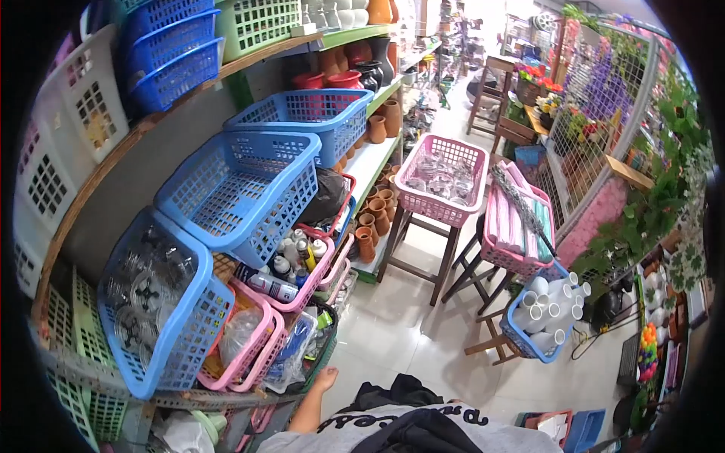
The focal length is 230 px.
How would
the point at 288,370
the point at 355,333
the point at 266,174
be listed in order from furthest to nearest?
the point at 355,333, the point at 288,370, the point at 266,174

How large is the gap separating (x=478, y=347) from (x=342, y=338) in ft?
2.725

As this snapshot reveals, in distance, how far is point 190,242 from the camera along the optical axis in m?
0.296

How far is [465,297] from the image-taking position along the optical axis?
1373mm

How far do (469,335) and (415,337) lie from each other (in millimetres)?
339

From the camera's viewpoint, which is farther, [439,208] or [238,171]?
[439,208]

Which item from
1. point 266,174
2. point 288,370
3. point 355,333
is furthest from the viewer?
point 355,333

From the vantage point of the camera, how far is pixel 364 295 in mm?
1469

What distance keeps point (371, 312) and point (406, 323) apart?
9.26 inches

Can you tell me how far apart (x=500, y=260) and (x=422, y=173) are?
476 mm

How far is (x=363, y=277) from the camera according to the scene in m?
1.466

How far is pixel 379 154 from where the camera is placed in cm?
135.9

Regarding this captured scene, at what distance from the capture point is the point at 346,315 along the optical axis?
1.386 m

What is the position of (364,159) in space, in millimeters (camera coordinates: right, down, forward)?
(-19, -380, 1318)

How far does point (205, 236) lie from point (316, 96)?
0.614 m

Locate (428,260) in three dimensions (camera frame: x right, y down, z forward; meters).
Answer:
(0.425, 0.252, 1.558)

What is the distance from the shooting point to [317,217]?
82.9 centimetres

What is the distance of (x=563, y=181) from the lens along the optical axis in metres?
1.024

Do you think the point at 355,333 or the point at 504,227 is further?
the point at 355,333

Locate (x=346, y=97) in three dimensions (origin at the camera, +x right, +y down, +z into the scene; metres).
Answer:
(-0.071, -0.414, 0.673)

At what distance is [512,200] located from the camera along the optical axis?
2.551 ft

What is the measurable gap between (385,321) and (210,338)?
1.205 metres
